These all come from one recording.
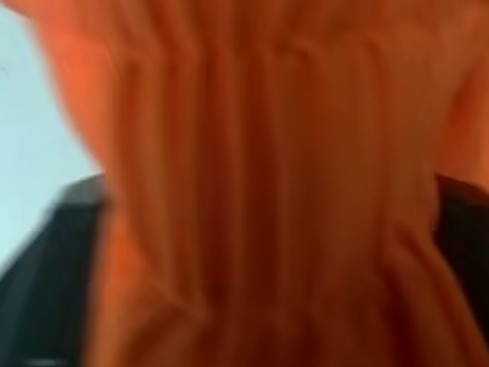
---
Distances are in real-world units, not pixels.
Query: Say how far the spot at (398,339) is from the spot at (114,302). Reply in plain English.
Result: The vector from the spot at (398,339) to the spot at (114,302) has a length of 2.9 centimetres.
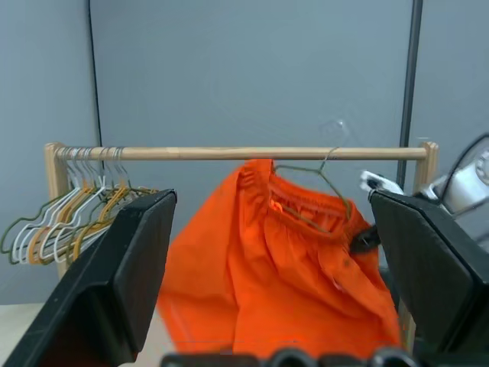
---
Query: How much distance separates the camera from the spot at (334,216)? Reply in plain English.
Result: Looking through the camera, the spot at (334,216) is about 43.9 centimetres away.
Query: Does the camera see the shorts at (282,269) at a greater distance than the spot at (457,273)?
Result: yes
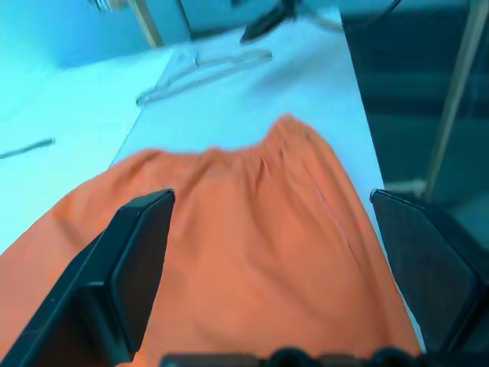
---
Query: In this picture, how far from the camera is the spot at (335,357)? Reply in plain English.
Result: The distance from the camera to the spot at (335,357) comes out to 5.4 centimetres.
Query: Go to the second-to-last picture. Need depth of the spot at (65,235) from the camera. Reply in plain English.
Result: Seen from the camera, the spot at (65,235) lies at a depth of 50.5 centimetres.
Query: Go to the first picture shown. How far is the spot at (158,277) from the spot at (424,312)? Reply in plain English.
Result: Between the spot at (158,277) and the spot at (424,312), the distance is 2.7 centimetres.
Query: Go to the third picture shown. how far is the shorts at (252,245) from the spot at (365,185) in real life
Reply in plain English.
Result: The segment joining the spot at (365,185) and the shorts at (252,245) has a length of 13.5 centimetres.
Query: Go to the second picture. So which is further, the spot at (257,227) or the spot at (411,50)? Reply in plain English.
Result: Comparing how far the spot at (257,227) and the spot at (411,50) are from the camera, the farther is the spot at (411,50).
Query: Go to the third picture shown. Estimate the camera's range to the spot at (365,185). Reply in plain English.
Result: The depth at the spot at (365,185) is 30.6 centimetres.
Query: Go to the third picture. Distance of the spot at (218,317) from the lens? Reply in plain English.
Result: The spot at (218,317) has a depth from the camera of 23.6 centimetres.
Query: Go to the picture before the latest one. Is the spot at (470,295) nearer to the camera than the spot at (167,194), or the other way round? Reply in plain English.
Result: For the spot at (167,194) versus the spot at (470,295), closer to the camera is the spot at (470,295).
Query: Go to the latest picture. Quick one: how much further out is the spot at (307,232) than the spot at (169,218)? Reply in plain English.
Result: Relative to the spot at (169,218), the spot at (307,232) is further back by 16.0 centimetres.
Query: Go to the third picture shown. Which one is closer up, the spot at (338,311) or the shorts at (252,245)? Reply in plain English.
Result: From the camera's viewpoint, the closer of the spot at (338,311) and the shorts at (252,245) is the spot at (338,311).
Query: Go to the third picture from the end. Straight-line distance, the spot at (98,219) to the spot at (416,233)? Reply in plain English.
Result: The Euclidean distance from the spot at (98,219) to the spot at (416,233) measures 3.5 centimetres.
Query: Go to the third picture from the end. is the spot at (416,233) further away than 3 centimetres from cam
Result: yes
